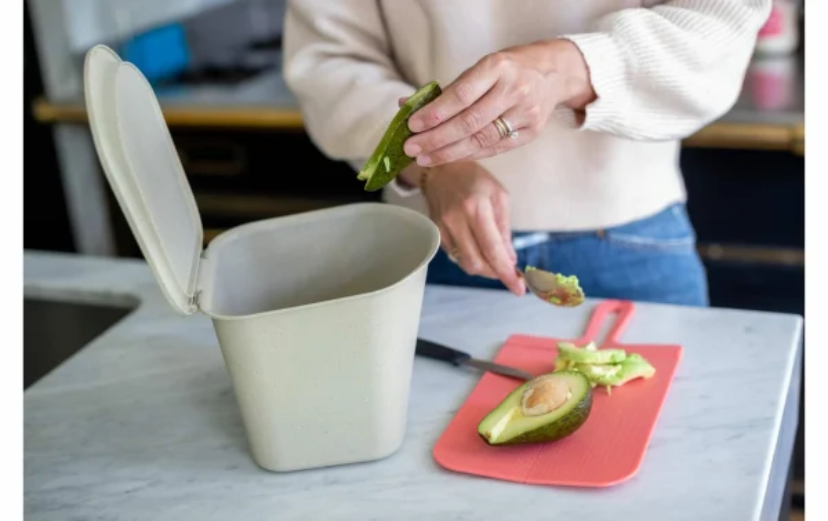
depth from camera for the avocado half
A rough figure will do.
roughly 1.3m
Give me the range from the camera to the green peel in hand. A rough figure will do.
roughly 1.3m
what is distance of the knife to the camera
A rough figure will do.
roughly 1.4m
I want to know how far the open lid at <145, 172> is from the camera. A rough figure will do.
roughly 1.3m
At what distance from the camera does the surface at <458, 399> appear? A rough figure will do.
roughly 1.4m
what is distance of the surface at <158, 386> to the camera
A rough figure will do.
roughly 1.5m
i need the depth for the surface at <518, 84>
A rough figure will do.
roughly 1.3m
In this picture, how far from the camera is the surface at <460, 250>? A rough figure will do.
roughly 1.5m
